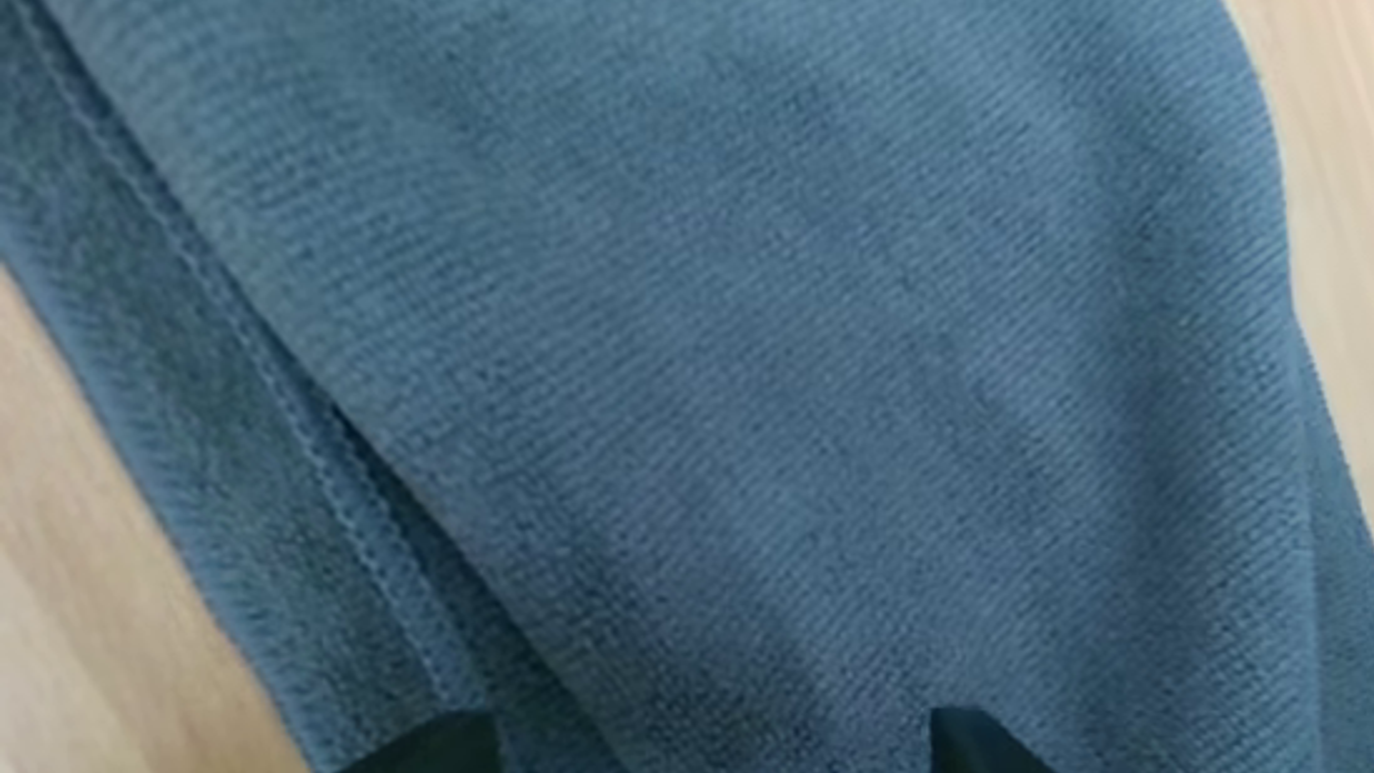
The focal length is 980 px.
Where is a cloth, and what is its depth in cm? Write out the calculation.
Pixel: (754, 358)
Opposite edges: (208, 602), (1287, 269)
Size in the image = sqrt((1287 - 208)^2 + (602 - 269)^2) = 1129 px
True size ≈ 17.5 cm
Depth = focal length * true size / size in the image = 980 * 17.5 / 1129 = 15.2 cm
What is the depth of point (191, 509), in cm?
11.9
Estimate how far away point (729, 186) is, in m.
0.145
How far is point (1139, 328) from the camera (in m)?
0.172
